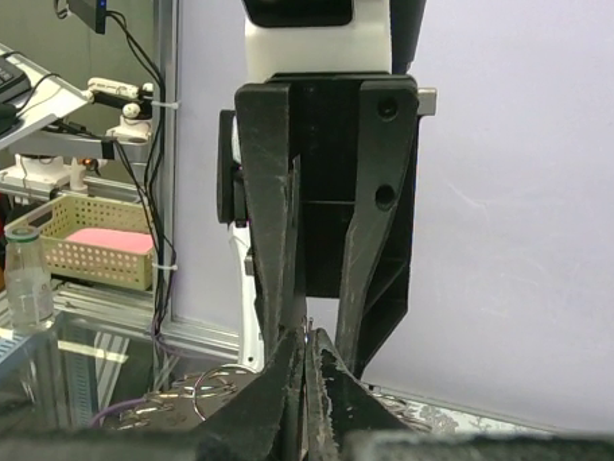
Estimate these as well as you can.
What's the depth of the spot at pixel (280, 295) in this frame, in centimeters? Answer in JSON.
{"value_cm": 19.0}

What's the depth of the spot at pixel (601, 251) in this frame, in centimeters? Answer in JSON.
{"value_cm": 73.7}

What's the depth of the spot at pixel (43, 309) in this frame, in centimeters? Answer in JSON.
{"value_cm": 82.7}

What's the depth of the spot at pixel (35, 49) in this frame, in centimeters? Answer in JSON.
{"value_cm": 237.5}

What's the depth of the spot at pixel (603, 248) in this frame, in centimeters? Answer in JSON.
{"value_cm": 73.5}

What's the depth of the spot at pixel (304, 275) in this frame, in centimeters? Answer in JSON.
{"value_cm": 22.9}

